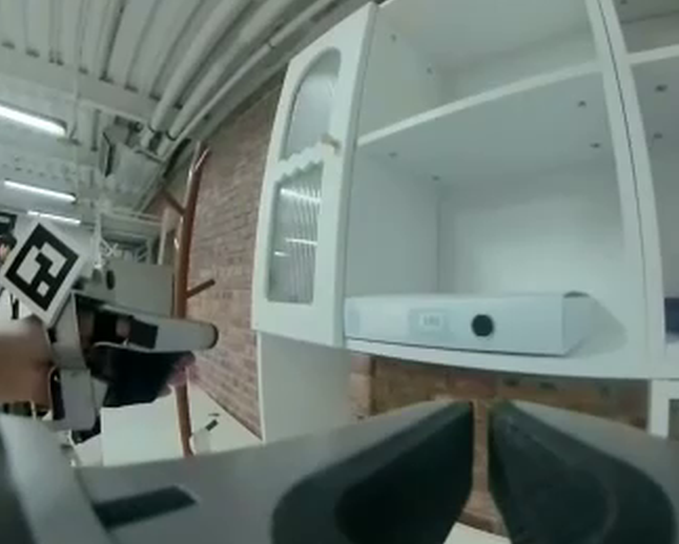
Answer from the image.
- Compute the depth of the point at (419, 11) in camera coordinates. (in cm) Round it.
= 51
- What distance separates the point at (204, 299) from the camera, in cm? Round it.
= 209
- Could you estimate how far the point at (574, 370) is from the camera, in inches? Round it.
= 9
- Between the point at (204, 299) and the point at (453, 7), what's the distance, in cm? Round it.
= 203
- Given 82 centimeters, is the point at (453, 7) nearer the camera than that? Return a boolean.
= true
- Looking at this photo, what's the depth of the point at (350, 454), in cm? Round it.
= 7
